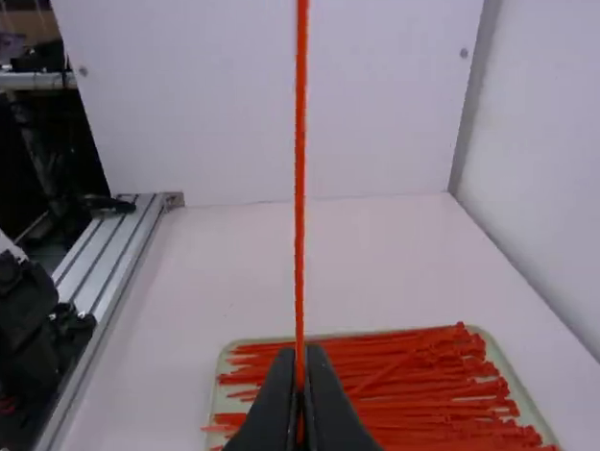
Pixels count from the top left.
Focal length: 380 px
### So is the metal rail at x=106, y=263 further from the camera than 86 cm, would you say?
No.

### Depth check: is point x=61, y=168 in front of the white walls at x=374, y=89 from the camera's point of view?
No.

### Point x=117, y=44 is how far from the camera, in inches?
27 in.

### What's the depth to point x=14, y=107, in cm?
I'd say 171 cm.

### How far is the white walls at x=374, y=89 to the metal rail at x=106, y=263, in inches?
24 in

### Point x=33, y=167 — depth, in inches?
Around 75 in.

